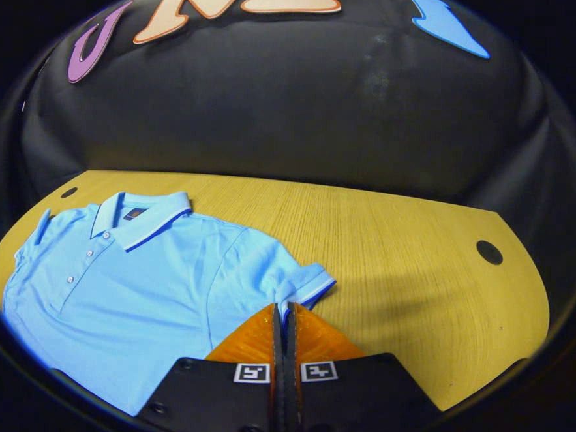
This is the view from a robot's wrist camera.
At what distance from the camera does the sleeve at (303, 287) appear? around 14.9 cm
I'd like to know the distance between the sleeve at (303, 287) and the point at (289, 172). around 22.7 cm
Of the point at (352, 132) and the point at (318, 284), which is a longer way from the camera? the point at (352, 132)
